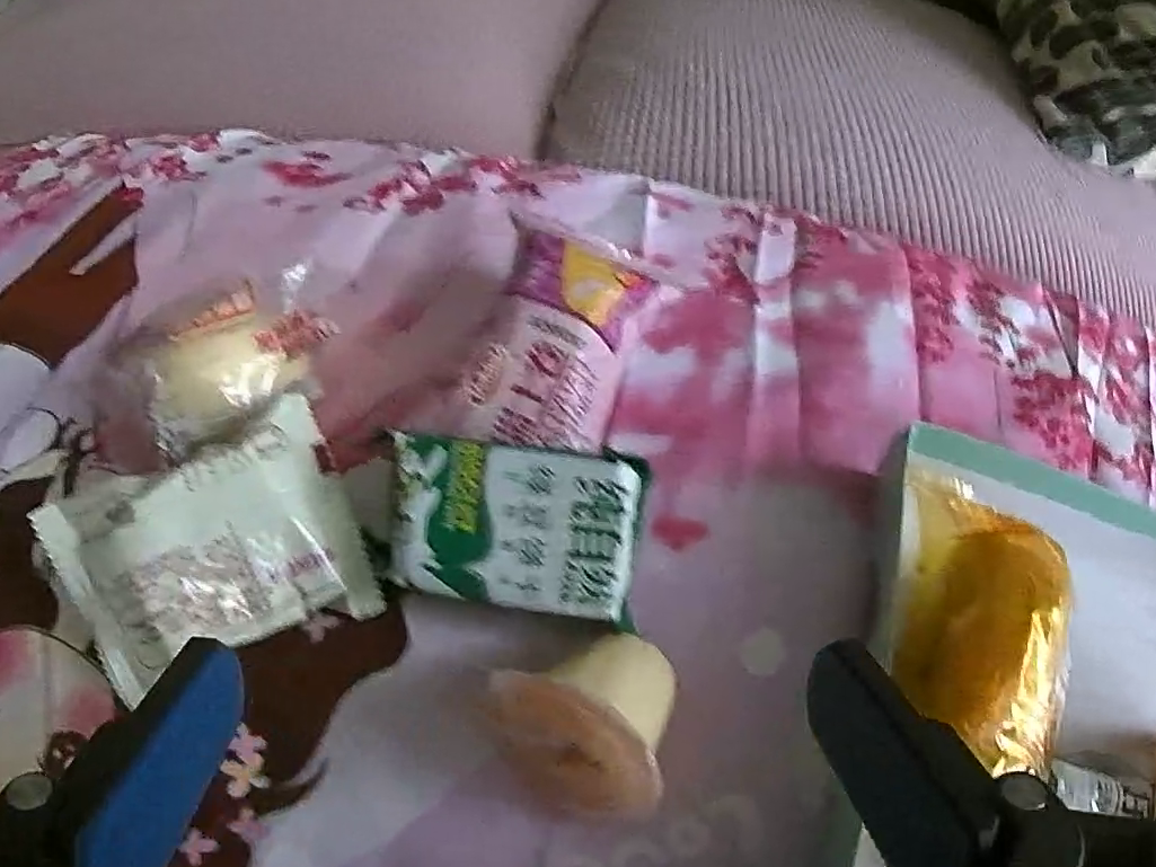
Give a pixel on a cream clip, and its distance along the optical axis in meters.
Can't see any cream clip

Give a pixel on the pink packet, and its distance along the optical axis in meters.
(563, 351), 0.204m

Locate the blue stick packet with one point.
Not in this picture

From this photo, how wide is the green-and-white packet?
0.041m

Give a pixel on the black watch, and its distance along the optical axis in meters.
Black watch not visible

Give a pixel on a small pudding cup, and its distance along the optical axis in meters.
(602, 724), 0.140m

